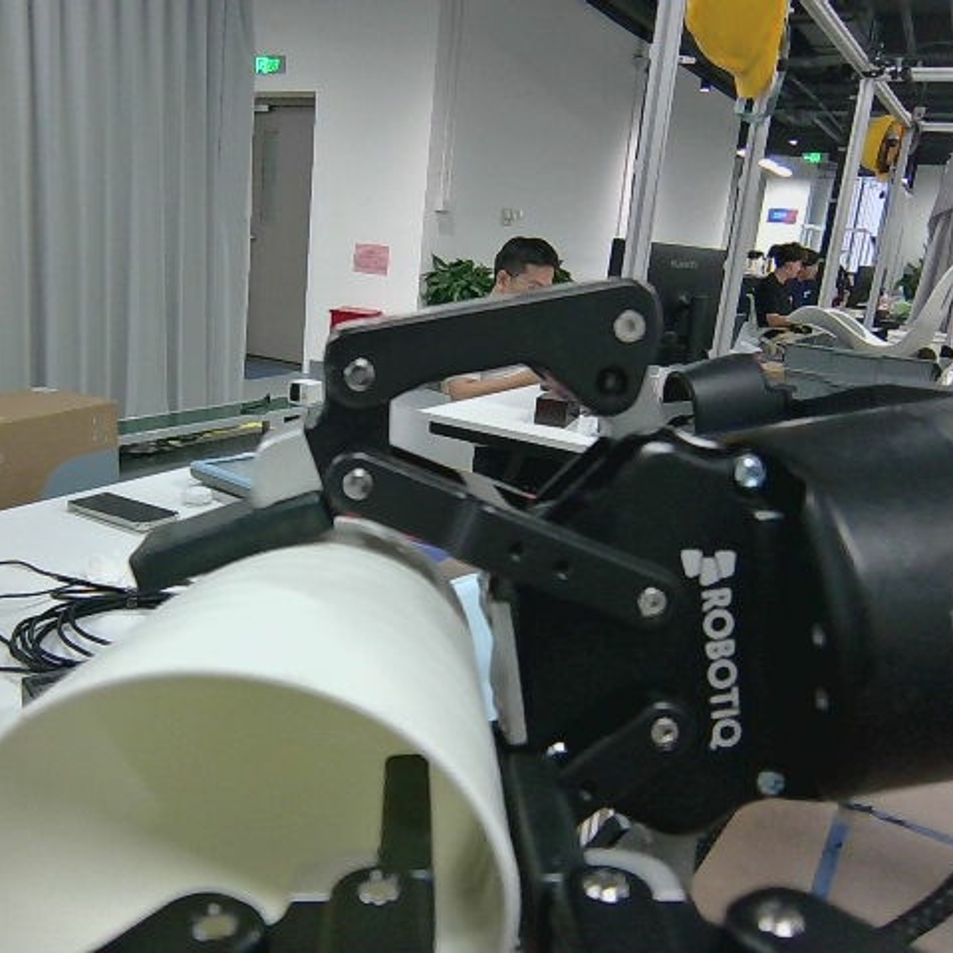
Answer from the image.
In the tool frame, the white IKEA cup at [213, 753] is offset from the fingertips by 2 in to the left, 0 in up and 0 in forward.
